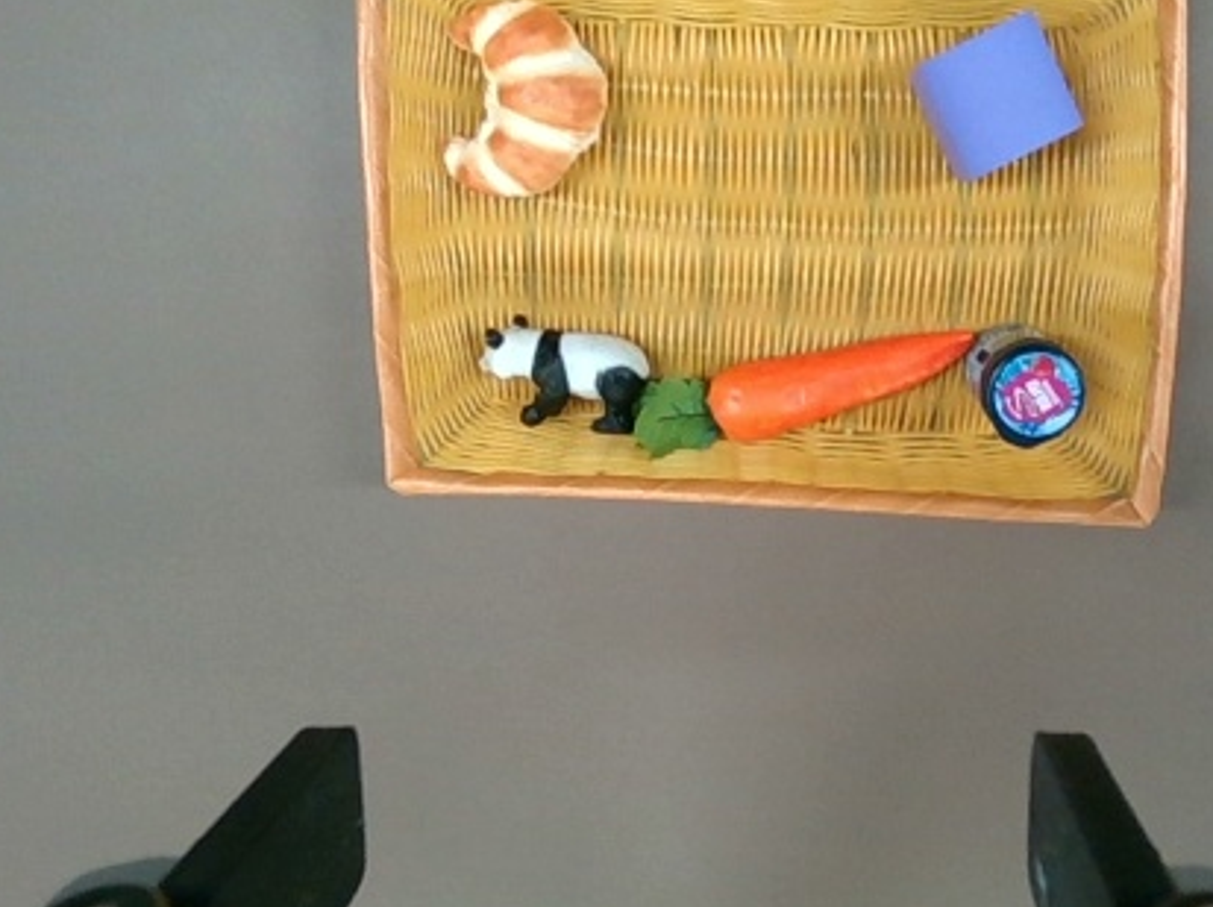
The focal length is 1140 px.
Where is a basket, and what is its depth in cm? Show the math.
Location: (768, 204)
Endpoints: (367, 201), (1180, 233)
Apparent size = √((1180 - 367)² + (233 - 201)²) = 814 px
Actual size ≈ 39.8 cm
Distance = focal length · actual size / apparent size = 1140 · 39.8 / 814 = 55.7 cm
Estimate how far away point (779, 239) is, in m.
0.61
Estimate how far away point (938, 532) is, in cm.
64.3
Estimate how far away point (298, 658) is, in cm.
67.2
